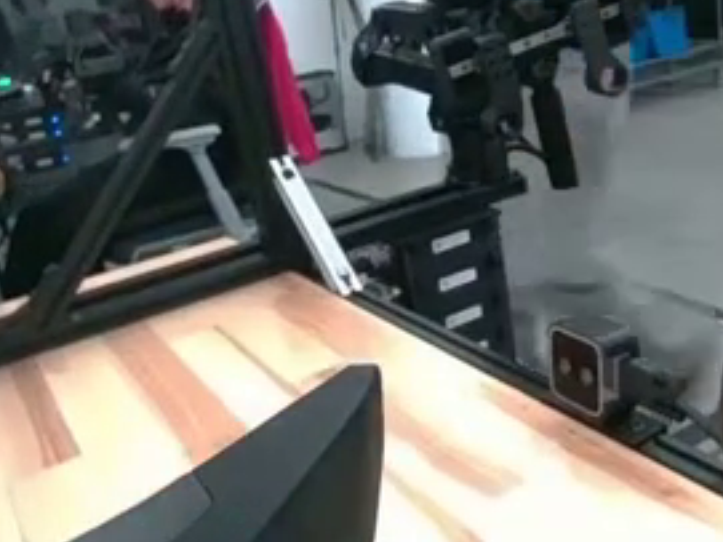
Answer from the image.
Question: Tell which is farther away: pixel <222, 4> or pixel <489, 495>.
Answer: Pixel <222, 4>.

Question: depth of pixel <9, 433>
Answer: 61.2 cm.

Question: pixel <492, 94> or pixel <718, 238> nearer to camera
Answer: Pixel <492, 94>.

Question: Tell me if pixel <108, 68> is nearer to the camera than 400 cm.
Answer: Yes.

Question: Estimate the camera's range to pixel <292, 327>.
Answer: 70.0 cm.

